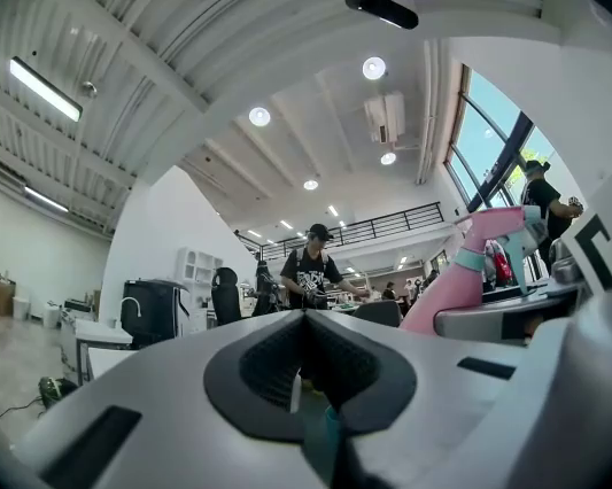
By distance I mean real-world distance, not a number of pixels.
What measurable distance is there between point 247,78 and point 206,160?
6264mm

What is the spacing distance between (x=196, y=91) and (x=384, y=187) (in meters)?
6.826

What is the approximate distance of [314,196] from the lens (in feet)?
25.340

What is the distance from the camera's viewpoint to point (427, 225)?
5.192 metres

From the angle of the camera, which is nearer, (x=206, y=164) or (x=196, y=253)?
(x=196, y=253)

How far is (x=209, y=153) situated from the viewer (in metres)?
5.529

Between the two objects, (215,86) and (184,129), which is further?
(184,129)

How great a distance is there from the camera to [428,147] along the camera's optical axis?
411.1cm

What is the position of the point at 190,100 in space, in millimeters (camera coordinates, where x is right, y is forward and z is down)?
(-1009, 1012, -1223)

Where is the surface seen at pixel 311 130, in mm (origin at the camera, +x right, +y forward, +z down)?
(206, 5034, -3819)

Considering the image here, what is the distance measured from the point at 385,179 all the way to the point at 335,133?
2.808 metres

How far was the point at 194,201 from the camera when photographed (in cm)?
352.5

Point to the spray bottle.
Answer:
(473,266)

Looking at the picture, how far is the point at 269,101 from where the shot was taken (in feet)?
13.129

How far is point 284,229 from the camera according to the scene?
8.702 m

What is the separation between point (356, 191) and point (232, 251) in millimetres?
5378

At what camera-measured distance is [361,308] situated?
113.7cm

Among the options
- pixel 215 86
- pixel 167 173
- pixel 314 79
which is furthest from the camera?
pixel 314 79
